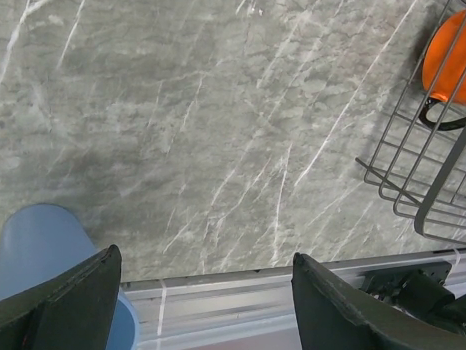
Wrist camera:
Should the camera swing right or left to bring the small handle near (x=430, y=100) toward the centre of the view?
right
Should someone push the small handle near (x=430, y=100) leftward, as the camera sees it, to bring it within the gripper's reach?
yes
